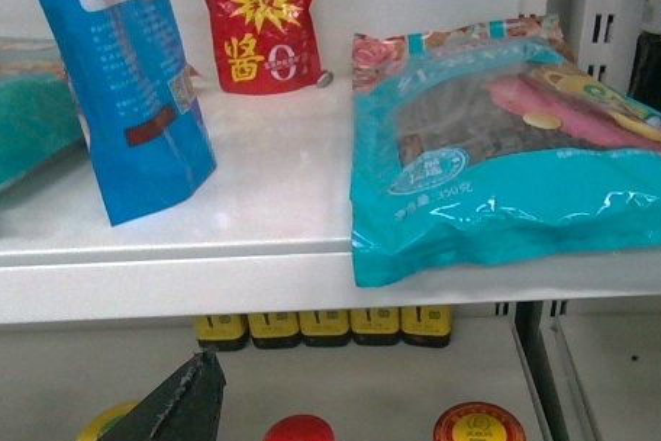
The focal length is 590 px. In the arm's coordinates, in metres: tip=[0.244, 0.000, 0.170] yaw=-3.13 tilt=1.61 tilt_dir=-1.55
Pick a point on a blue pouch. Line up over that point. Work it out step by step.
Blue pouch: at (125, 57)
Spot straight below the gripper: below the image
Error right in the image ≈ -0.144 m
Error up in the image ≈ 0.219 m
Image right, in the arm's axes = (cos(yaw), sin(yaw)) = (cos(-3.13), sin(-3.13)) = (-1.000, -0.012)
Image up, in the arm's axes = (-sin(yaw), cos(yaw)) = (0.012, -1.000)
Move = error right × image right + error up × image up = -0.144 × (-1.000, -0.012) + 0.219 × (0.012, -1.000) = (0.147, -0.217) m
Target = tip + move = (0.244, 0.000) + (0.147, -0.217) = (0.391, -0.217) m
Length of the move = √(0.147² + (-0.217)²) = 0.262 m
Lined up already (within 0.02 m)? 0.262 ≥ 0.02, so no
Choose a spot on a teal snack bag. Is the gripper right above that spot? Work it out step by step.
Teal snack bag: at (553, 160)
Spot straight below the gripper: below the image
Error right in the image ≈ 0.061 m
Error up in the image ≈ 0.185 m
Image right, in the arm's axes = (cos(yaw), sin(yaw)) = (cos(-3.13), sin(-3.13)) = (-1.000, -0.012)
Image up, in the arm's axes = (-sin(yaw), cos(yaw)) = (0.012, -1.000)
Move = error right × image right + error up × image up = 0.061 × (-1.000, -0.012) + 0.185 × (0.012, -1.000) = (-0.059, -0.186) m
Target = tip + move = (0.244, 0.000) + (-0.059, -0.186) = (0.185, -0.186) m
Length of the move = √((-0.059)² + (-0.186)²) = 0.195 m
Lined up (within 0.02 m)? 0.195 ≥ 0.02, so no
